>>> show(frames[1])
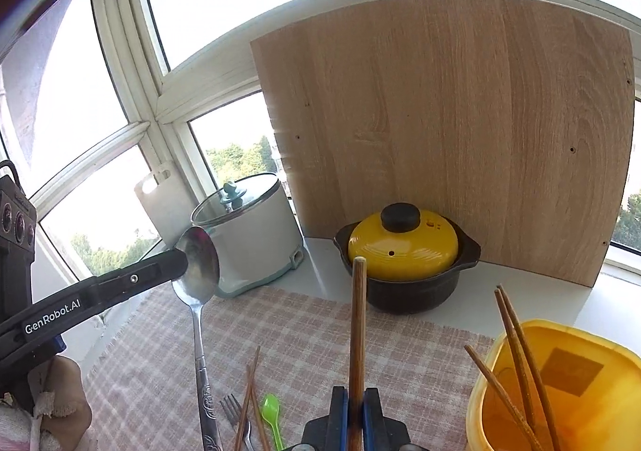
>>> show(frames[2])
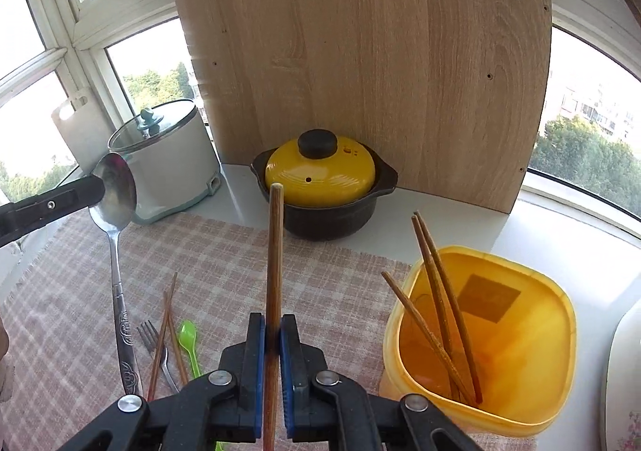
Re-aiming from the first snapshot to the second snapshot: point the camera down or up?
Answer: down
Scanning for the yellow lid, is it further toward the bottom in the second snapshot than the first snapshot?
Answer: no
